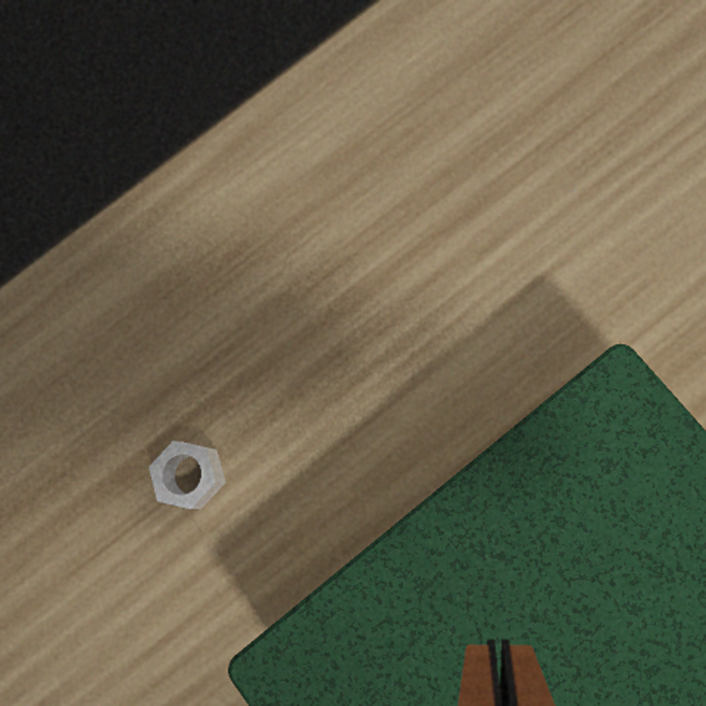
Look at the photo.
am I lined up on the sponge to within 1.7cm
no
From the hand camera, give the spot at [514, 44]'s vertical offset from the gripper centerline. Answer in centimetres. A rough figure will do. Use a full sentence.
According to the wrist camera, the spot at [514, 44] sits relative to the claw's center line at 8cm up.
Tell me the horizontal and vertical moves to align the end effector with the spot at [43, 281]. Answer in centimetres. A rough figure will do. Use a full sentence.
Pointing the fingers straight at the spot at [43, 281] calls for a shift of 12cm left and 2cm up.
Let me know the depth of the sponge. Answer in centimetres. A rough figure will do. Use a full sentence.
The picture puts the sponge at a depth of 17cm.
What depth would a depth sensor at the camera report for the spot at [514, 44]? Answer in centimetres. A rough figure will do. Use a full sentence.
The range from the camera to the spot at [514, 44] is 23cm.
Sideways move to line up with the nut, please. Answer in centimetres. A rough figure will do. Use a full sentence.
The side-to-side move that centers the gripper on the nut is 8cm left.
